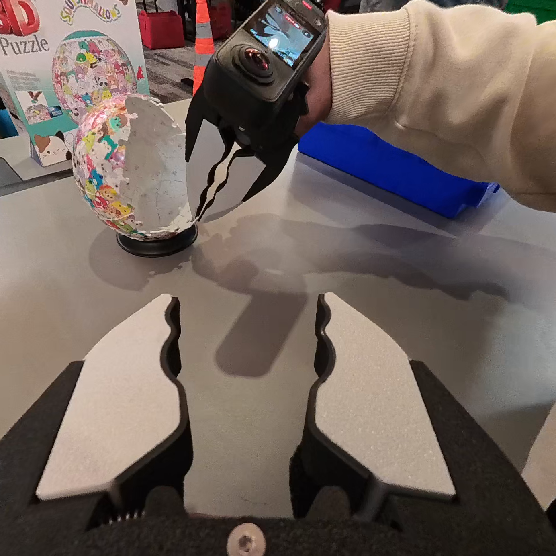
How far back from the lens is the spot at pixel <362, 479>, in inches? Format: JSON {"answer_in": 2.4}
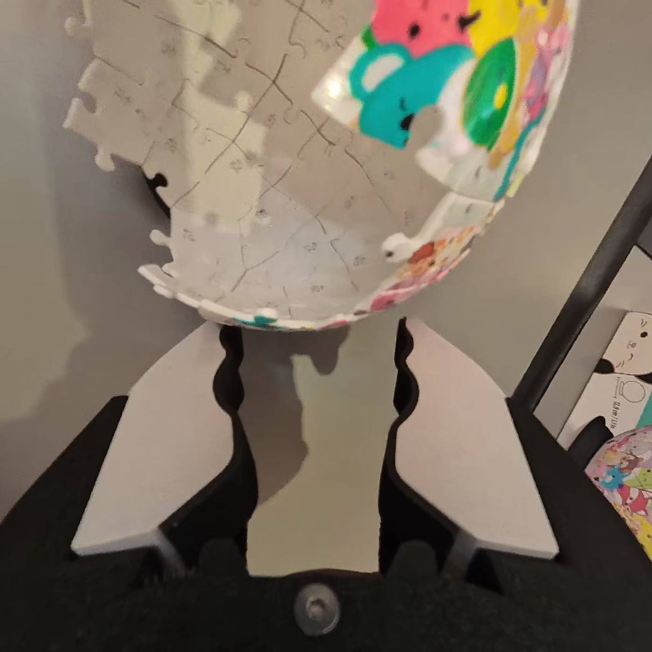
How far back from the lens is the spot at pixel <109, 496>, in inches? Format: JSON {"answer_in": 2.5}
